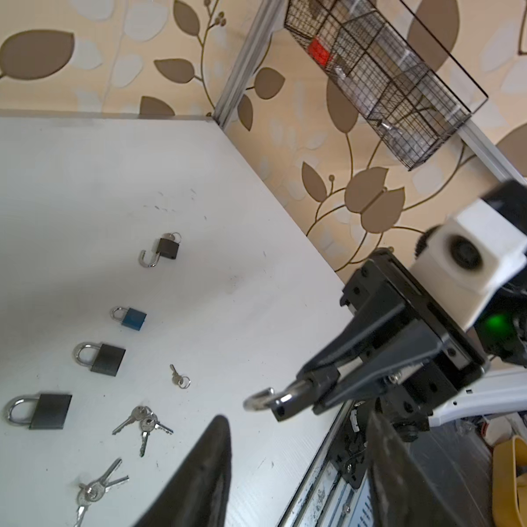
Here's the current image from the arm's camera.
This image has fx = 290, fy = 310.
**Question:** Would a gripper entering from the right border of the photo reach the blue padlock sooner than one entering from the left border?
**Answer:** no

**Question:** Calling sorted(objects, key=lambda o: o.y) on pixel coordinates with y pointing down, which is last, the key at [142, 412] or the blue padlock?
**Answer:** the key

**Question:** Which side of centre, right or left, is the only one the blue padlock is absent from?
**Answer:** right

